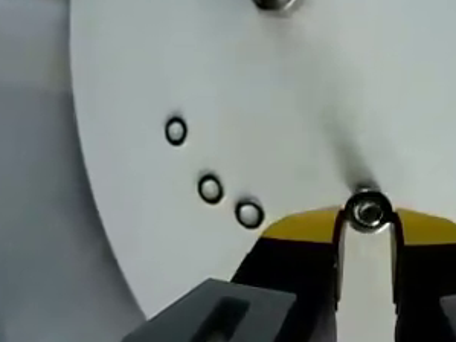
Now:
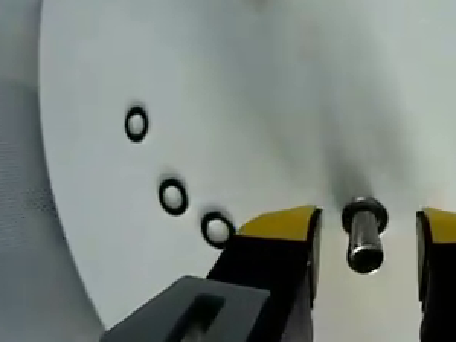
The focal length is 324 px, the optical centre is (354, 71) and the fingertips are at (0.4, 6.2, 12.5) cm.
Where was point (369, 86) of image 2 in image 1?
[372, 100]
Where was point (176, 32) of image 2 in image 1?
[205, 54]
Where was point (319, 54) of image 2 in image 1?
[329, 73]
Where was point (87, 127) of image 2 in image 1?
[128, 134]
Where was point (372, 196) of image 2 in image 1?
[379, 192]
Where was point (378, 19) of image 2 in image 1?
[377, 43]
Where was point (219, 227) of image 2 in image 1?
[250, 211]
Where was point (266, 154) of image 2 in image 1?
[289, 153]
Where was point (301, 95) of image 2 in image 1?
[316, 107]
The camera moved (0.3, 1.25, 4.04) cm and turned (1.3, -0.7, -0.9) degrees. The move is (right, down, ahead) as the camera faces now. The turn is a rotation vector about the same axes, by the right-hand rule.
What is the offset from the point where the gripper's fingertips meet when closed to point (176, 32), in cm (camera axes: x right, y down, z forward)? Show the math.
Same point in image 1: (205, 54)
Lens distortion: too large to triangulate
Depth by eye ~ 15.6 cm
Right of the camera ~ -9.7 cm
Down from the camera ~ -2.1 cm
From the fingertips = (right, down, depth) - fingertips = (-9.7, -2.1, 15.6) - (0.4, 6.2, 12.5) = (-10.1, -8.3, 3.1) cm
Would the fingertips close on that exact spot? no
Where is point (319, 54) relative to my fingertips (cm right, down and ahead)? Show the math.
Same point in image 1: (329, 73)
Lens distortion: small
Without the rotation = (329, 73) rotated by (-1.3, 0.7, 0.9) degrees = (333, 80)
Parallax in y = 80 - 54 = 26 px
Pixels from centre = 80 - 71 = 9 px
Depth = (focal length * move down - pixels from centre * move ahead) / parallax = (324 * 1.25 - 9 * 4.04) / 26 = (405 - 36.36) / 26 = 368.64 / 26 = 14.2 cm
Right of the camera = (x - centre x) * depth / focal length = (319 - 354) * 14.2 / 324 = -1.5 cm
Down from the camera = (y - centre y) * depth / focal length = (54 - 71) * 14.2 / 324 = -0.7 cm
From the fingertips = (right, down, depth) - fingertips = (-1.5, -0.7, 14.2) - (0.4, 6.2, 12.5) = (-1.9, -6.9, 1.7) cm
Would the fingertips close on that exact spot? no
